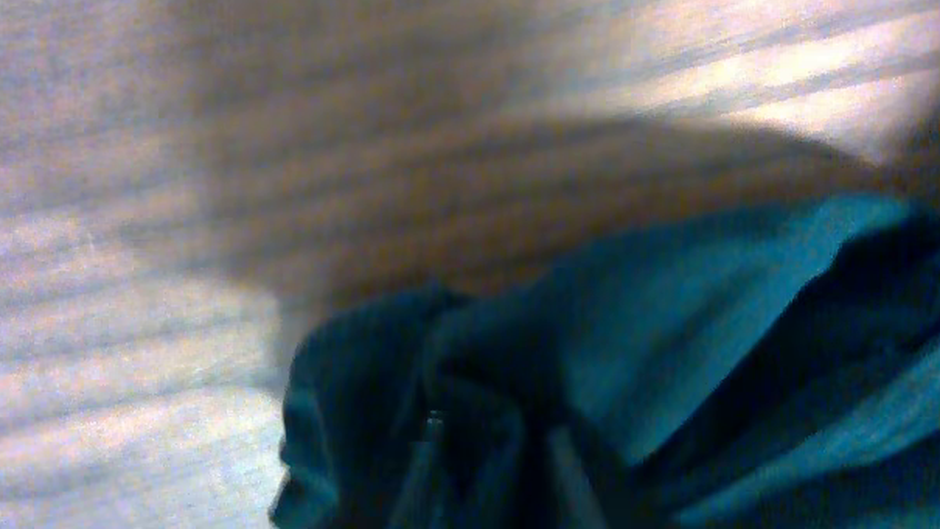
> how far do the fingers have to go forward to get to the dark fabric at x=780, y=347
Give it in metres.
About 0.016 m.
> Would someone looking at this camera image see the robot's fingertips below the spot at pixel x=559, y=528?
No.
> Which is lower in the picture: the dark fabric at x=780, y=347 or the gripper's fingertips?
In the picture, the gripper's fingertips appear lower than the dark fabric at x=780, y=347.
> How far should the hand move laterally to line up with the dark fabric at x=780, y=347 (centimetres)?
That's 6.4 cm right.
